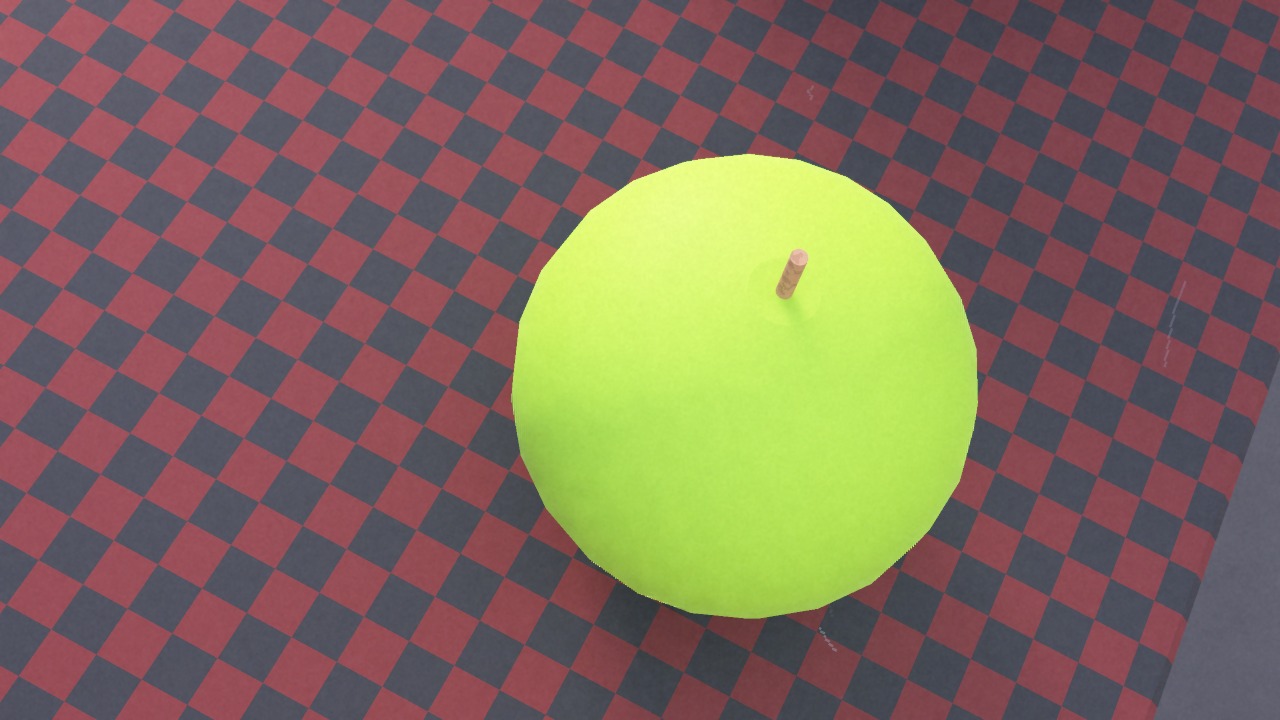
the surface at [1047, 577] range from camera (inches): 10.6
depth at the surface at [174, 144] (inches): 11.2
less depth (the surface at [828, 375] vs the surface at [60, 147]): surface at [828, 375]
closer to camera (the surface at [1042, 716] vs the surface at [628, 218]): surface at [628, 218]
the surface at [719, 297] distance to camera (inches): 8.3
